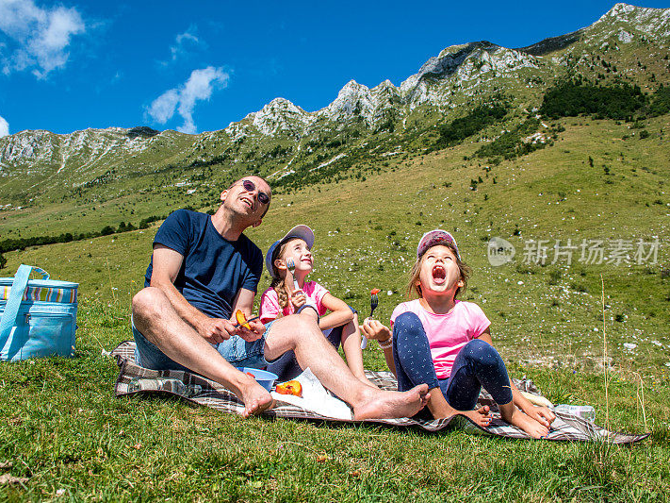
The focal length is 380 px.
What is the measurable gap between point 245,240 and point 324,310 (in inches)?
58.3

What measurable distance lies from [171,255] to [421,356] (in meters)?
2.73

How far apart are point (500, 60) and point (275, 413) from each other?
310 ft

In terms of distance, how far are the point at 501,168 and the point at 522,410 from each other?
31.6m

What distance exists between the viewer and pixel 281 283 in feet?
16.6

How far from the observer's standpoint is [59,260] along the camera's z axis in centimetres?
2589

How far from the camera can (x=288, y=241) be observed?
5.27 m

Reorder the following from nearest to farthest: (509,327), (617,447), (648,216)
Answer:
(617,447) → (509,327) → (648,216)

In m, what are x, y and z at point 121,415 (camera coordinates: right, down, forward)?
(-1.54, 1.18, 2.64)

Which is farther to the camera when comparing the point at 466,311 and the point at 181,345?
the point at 466,311

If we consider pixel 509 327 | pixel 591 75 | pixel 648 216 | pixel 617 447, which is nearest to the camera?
pixel 617 447

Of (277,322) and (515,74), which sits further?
(515,74)

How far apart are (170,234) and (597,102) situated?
6004cm

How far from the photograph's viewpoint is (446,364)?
12.6ft

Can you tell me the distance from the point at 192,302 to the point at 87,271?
23867 mm

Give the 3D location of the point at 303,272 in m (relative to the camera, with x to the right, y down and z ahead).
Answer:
(-0.42, 0.27, 4.95)

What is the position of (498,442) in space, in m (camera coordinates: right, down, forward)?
(1.34, 1.56, 3.14)

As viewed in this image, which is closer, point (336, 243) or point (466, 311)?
point (466, 311)

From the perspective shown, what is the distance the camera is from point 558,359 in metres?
9.58

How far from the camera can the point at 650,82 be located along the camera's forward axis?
57.0 meters

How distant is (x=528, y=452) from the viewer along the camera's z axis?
9.27 feet

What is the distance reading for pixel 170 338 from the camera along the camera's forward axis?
10.4 ft

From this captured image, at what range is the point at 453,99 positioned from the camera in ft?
255
